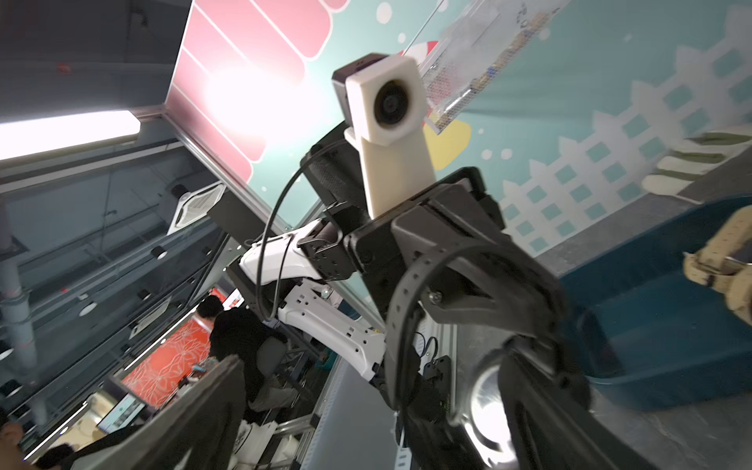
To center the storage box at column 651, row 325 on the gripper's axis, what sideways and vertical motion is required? To center the storage box at column 651, row 325 on the tool axis, the gripper moves 341 mm right and 156 mm down.
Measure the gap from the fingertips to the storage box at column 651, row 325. The separation between the fingertips and the storage box at column 651, row 325 measures 415 mm.
